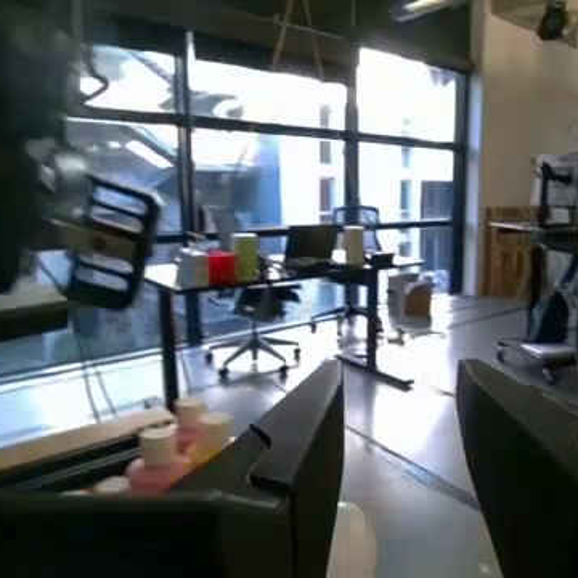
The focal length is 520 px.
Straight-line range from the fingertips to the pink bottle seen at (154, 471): 372 millimeters.
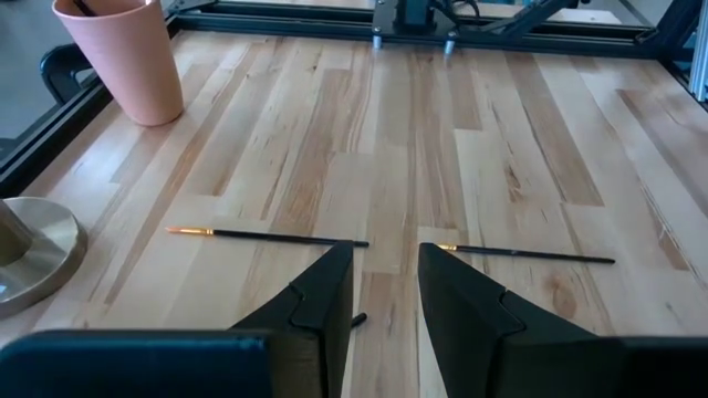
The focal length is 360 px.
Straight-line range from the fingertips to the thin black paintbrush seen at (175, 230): 254 millimeters.
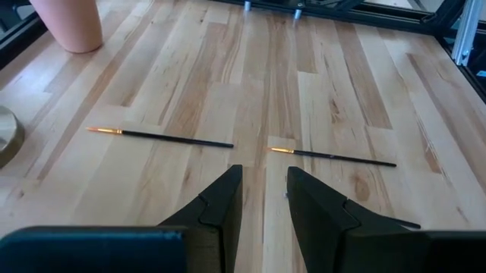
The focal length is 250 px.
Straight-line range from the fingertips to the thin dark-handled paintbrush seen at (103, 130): 250 millimeters.
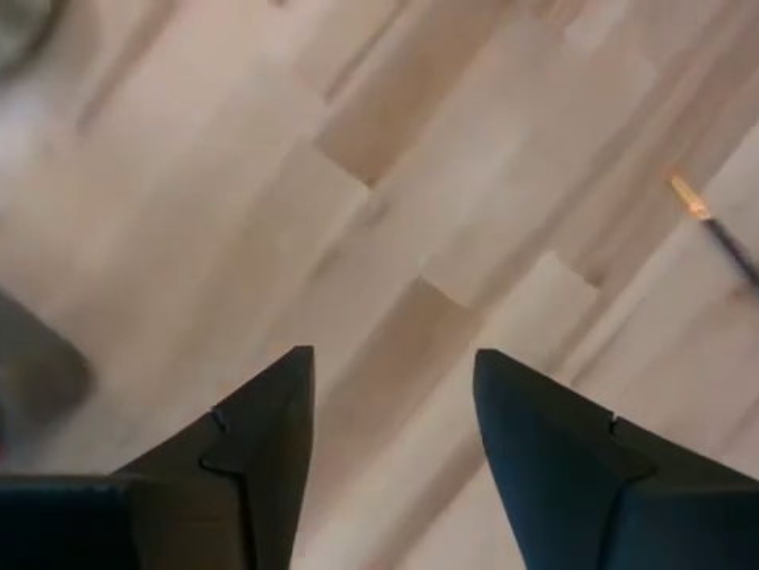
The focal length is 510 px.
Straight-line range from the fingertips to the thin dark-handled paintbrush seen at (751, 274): 251 millimeters.
